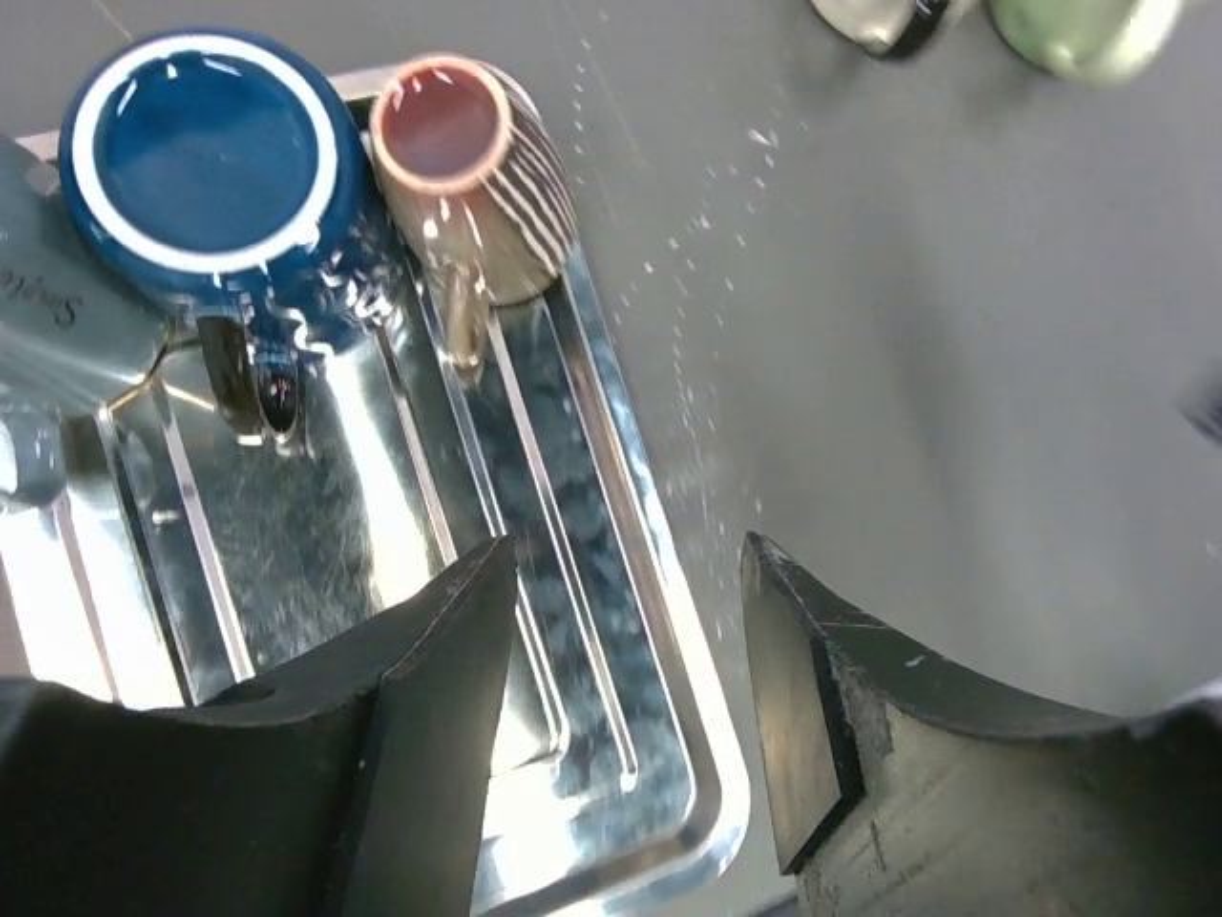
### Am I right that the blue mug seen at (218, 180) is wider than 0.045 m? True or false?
true

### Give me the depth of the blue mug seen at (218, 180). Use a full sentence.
The range from the camera to the blue mug seen at (218, 180) is 21.2 cm.

